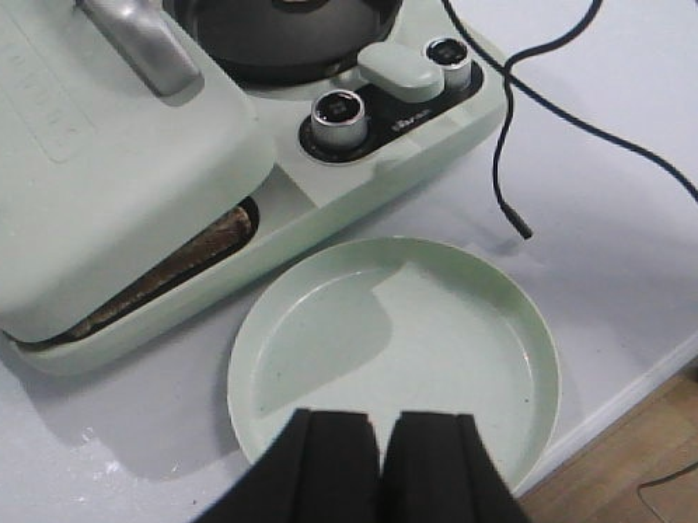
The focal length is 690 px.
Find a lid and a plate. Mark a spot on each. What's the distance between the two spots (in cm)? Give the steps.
Lid: pixel (77, 175), depth ≈ 33.1 cm
Plate: pixel (379, 328), depth ≈ 41.2 cm
Gap in the image plane ≈ 16.2 cm
Depth gap = 41.2 - 33.1 = 8.1 cm
Total distance = sqrt(gap in the image plane^2 + depth gap^2) = sqrt(16.2^2 + 8.1^2) = 18.1 cm
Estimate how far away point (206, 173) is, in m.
0.326
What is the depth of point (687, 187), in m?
0.475
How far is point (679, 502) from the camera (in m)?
1.151
